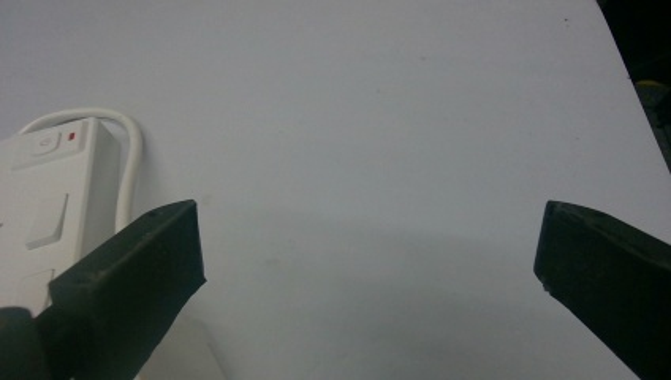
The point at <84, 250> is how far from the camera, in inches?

6.3

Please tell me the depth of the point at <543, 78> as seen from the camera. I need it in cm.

24.5

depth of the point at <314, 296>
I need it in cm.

16.1

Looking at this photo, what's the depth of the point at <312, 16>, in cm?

32.6

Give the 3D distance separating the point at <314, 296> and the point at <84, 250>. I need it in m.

0.110

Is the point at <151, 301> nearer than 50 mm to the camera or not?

No.

